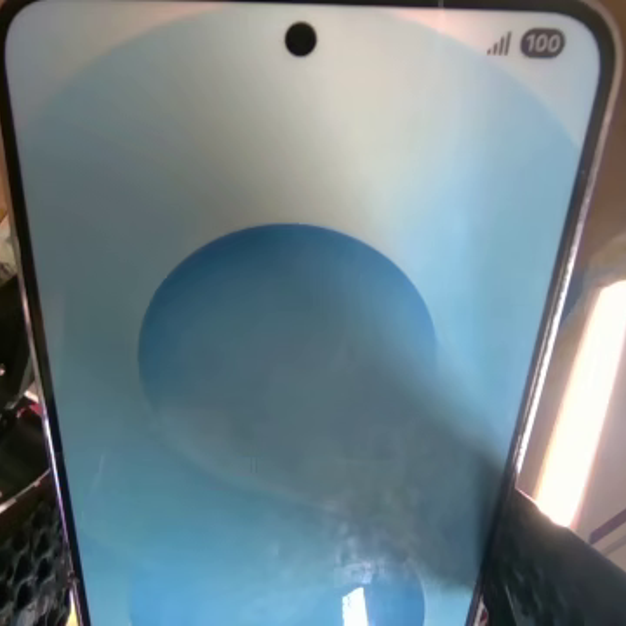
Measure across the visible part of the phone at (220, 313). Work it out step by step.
True span ≈ 7.0 cm
Edge pixels: (28, 313), (557, 313)
Apparent span = 557 − 28 = 529 px
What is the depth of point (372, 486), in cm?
8.5
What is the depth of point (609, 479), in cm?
227.2
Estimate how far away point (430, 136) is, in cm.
6.6
